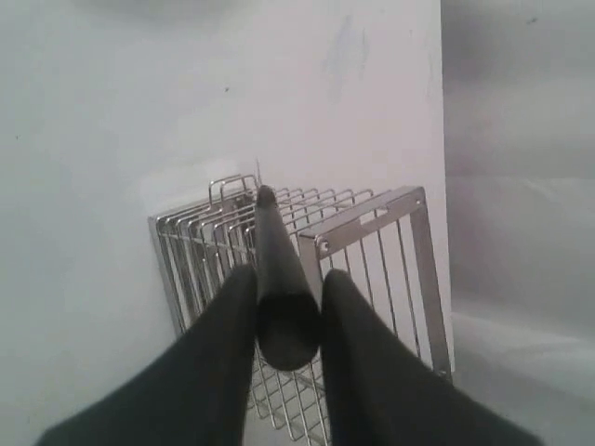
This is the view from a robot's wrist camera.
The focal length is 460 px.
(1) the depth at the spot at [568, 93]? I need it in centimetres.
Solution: 62.7cm
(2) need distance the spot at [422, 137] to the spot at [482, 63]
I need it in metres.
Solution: 0.168m
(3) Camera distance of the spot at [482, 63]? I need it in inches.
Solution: 27.1in
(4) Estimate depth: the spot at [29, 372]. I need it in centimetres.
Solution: 33.6cm
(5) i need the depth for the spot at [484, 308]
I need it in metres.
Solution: 0.811m
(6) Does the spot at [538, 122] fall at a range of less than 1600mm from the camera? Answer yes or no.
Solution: Yes
